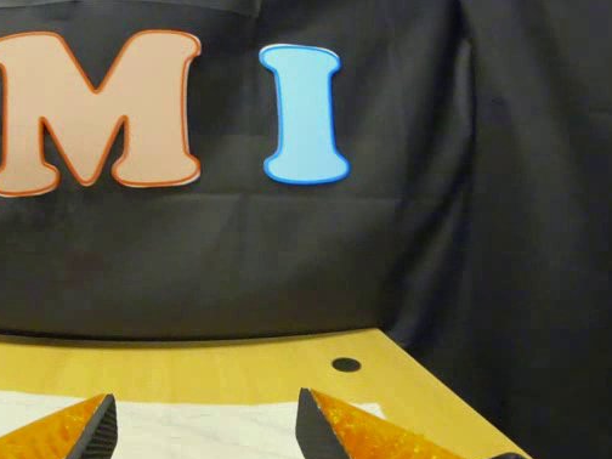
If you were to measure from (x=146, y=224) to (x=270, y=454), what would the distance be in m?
0.373

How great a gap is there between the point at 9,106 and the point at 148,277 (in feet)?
1.141

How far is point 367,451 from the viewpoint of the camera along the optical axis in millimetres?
101

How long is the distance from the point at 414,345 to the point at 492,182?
0.389 meters

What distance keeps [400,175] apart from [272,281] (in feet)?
0.969

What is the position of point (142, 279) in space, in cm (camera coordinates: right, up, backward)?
(-23.0, -8.3, -51.4)

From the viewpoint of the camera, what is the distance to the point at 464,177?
71.5cm

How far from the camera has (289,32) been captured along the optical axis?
55.7cm

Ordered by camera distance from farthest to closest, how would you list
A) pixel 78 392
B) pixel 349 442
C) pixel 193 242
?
pixel 193 242
pixel 78 392
pixel 349 442

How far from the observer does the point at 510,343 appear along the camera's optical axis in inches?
25.77

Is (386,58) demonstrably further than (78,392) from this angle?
Yes

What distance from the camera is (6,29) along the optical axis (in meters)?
0.362

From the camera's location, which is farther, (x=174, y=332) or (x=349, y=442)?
(x=174, y=332)

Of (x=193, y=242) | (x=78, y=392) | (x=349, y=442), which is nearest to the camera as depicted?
(x=349, y=442)

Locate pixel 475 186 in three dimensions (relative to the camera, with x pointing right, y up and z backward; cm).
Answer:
(34.0, 9.3, -71.5)

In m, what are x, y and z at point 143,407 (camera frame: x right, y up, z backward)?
(-0.178, -0.242, -0.385)

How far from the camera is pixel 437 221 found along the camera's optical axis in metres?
0.712

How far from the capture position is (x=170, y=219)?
0.515 metres

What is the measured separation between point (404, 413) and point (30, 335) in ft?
1.858

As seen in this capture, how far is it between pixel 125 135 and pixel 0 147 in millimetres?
182

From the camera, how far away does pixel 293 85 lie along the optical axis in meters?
0.564

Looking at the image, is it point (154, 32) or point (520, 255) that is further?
point (520, 255)

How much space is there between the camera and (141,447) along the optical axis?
316 millimetres
